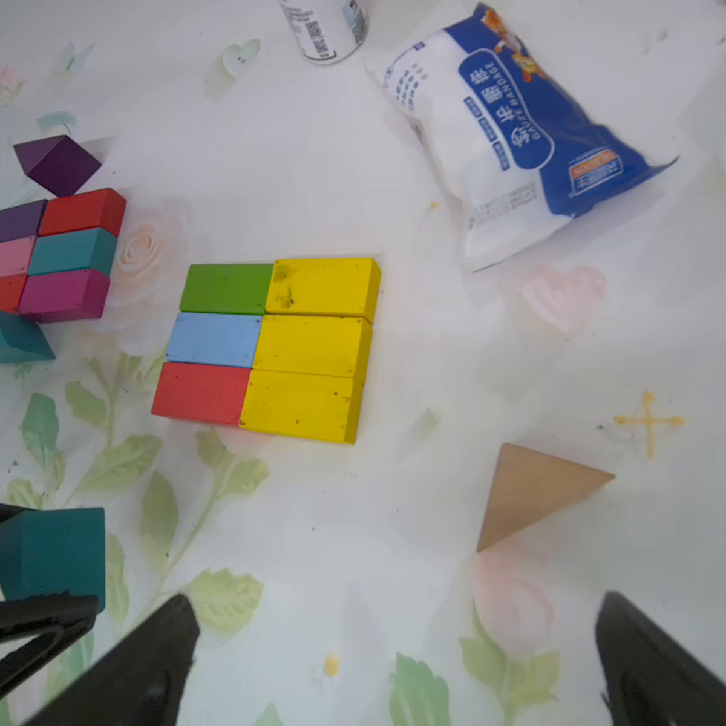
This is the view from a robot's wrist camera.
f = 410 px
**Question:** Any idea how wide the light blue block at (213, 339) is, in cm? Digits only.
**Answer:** 2.8

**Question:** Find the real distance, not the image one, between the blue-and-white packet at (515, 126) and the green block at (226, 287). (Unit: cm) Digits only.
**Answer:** 17.5

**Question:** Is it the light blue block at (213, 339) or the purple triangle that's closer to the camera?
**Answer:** light blue block

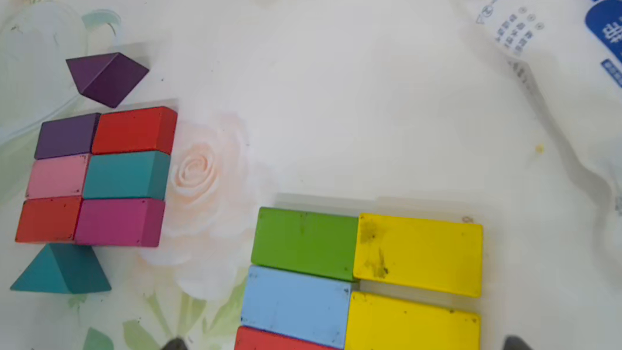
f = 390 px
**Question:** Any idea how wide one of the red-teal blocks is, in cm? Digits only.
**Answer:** 2.9

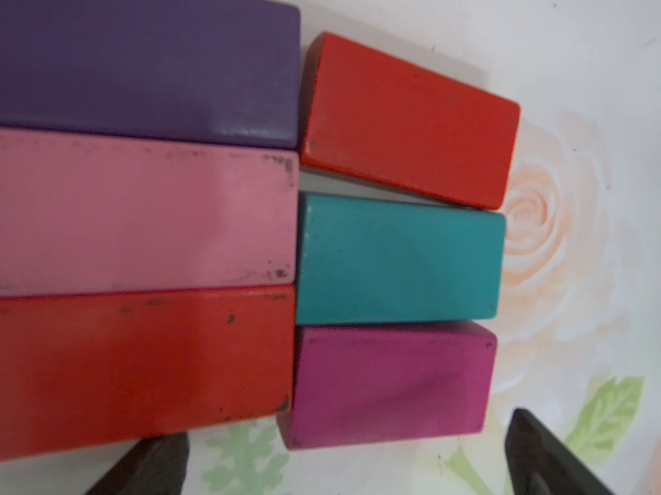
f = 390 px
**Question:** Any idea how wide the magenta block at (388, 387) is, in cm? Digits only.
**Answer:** 3.0

